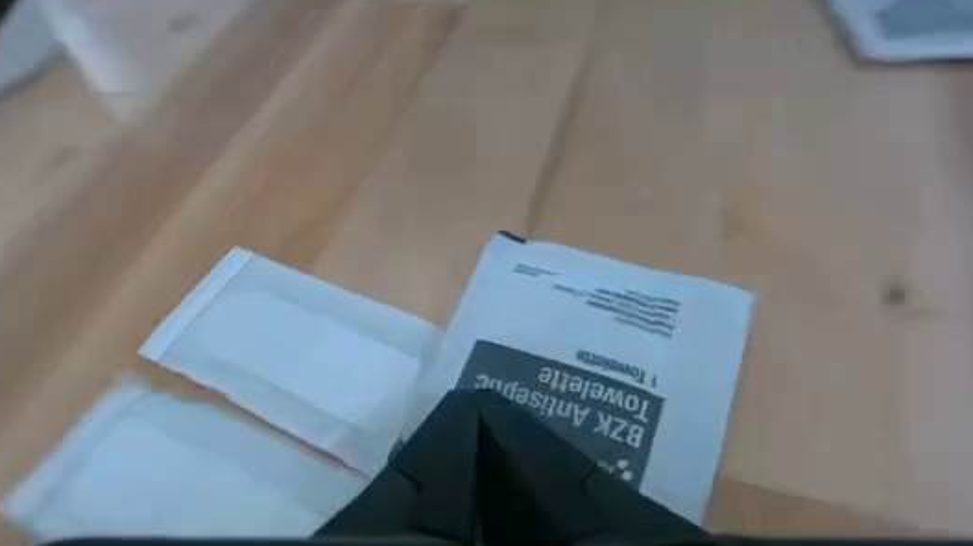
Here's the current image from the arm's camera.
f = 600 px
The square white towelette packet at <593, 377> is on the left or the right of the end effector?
right

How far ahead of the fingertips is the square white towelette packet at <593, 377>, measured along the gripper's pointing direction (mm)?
5 millimetres

